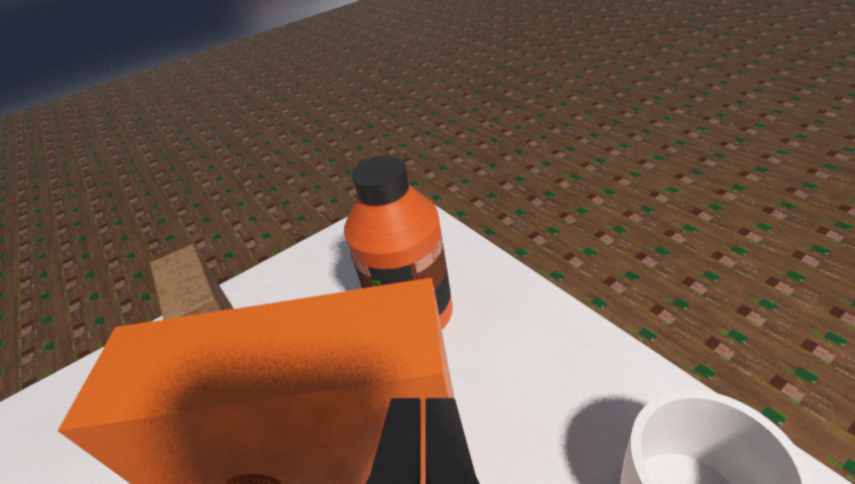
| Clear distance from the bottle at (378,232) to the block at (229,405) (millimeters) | 57 |
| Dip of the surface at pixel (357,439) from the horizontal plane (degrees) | 90 |
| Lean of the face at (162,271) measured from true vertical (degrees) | 90 |
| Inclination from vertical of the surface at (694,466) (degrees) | 90 |
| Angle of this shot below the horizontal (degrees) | 40 |
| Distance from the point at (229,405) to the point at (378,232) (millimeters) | 121 |
